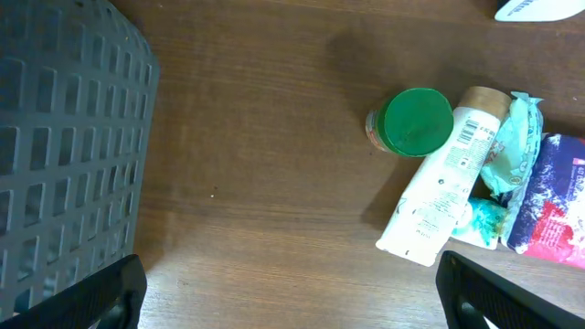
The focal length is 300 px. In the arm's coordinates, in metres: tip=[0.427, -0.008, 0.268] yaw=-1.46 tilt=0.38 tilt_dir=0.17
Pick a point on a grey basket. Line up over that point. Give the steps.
Grey basket: pixel (63, 137)
Going straight down, the gripper lands at: (298, 175)
Gap right in the picture ≈ -0.165 m
Gap up in the picture ≈ 0.045 m
Picture right, in the arm's axes = (cos(yaw), sin(yaw)) = (cos(-1.46), sin(-1.46)) = (0.111, -0.994)
Picture up, in the arm's axes = (-sin(yaw), cos(yaw)) = (0.994, 0.111)
Move = gap right * picture right + gap up * picture up = -0.165 * (0.111, -0.994) + 0.045 * (0.994, 0.111) = (0.026, 0.169) m
New position = tip + move = (0.427, -0.008) + (0.026, 0.169) = (0.453, 0.161) m
Length of the move = sqrt(0.026^2 + 0.169^2) = 0.171 m
Already lined up (within 0.02 m)? 0.171 >= 0.02, so no
